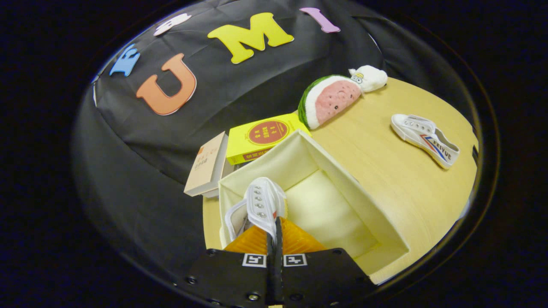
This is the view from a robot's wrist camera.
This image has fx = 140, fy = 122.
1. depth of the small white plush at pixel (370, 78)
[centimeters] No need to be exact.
38 cm
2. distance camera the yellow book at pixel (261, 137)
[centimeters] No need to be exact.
43 cm
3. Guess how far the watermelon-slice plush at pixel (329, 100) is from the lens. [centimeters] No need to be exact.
39 cm
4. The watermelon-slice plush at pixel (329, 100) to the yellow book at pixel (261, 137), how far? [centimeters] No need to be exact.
26 cm
